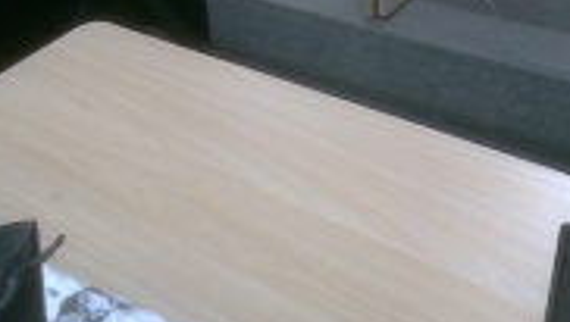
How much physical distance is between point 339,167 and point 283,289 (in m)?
0.12

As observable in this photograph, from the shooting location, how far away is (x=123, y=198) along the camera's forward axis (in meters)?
0.49

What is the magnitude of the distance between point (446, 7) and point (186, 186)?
154.4cm

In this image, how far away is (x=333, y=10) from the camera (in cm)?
191.8

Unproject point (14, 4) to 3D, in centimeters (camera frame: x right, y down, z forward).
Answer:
(-55.9, -32.2, 138.6)

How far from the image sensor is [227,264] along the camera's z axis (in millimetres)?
431

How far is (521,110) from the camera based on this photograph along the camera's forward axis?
1.53 metres

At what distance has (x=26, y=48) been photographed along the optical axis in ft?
4.77

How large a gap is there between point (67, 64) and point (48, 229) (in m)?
0.22

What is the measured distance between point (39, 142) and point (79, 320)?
1.376 ft

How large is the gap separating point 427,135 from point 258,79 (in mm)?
156

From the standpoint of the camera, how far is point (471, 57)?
67.09 inches

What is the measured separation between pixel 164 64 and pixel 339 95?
104.8cm

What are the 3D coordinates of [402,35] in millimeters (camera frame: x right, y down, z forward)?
(295, -317, 1800)

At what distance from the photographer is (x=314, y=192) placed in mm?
477

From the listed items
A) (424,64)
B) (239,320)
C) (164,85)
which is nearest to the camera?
(239,320)

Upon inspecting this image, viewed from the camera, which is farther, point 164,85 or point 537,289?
point 164,85

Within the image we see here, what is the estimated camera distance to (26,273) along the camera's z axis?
0.09 m

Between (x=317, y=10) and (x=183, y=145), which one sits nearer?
(x=183, y=145)

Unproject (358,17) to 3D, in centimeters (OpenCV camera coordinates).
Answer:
(19.3, -38.4, 188.7)

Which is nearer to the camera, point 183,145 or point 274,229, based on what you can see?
point 274,229

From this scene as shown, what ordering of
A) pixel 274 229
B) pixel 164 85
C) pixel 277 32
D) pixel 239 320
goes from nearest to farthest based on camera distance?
1. pixel 239 320
2. pixel 274 229
3. pixel 164 85
4. pixel 277 32

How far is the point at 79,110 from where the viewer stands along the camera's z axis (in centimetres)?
57.5
